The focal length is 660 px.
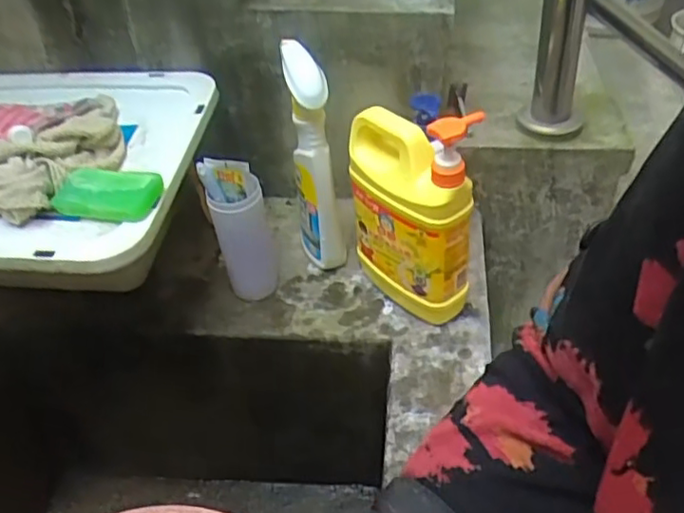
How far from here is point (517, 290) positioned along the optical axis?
99.5 centimetres

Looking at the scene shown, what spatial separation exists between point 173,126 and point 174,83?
0.200 ft

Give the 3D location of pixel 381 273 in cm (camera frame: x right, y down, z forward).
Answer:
(4.6, 1.9, 76.8)

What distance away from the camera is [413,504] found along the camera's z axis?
12.37 inches

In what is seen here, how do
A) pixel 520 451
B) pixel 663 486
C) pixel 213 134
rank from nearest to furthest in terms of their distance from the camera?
pixel 663 486
pixel 520 451
pixel 213 134

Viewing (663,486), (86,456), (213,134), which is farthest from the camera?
(86,456)

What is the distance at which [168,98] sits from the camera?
0.81 m

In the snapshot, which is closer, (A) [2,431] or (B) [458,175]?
(B) [458,175]

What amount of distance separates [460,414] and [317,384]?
1.556ft

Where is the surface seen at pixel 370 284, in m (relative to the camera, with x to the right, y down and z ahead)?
(0.034, 0.034, 0.805)

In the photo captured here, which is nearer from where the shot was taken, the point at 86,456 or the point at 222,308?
the point at 222,308

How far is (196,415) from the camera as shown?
88.1cm

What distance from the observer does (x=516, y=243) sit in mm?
949

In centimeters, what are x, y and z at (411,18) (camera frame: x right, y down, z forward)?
(7.9, -27.0, 74.4)

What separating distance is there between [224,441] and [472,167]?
19.87 inches

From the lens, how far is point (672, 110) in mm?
1237

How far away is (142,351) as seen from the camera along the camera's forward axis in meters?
0.80

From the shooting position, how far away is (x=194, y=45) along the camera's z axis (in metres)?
0.81

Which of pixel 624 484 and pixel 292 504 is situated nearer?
pixel 624 484

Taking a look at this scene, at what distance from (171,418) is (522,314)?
540 millimetres

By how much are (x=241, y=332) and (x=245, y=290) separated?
0.06m

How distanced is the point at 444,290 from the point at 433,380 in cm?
9.7

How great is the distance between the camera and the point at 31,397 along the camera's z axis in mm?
876
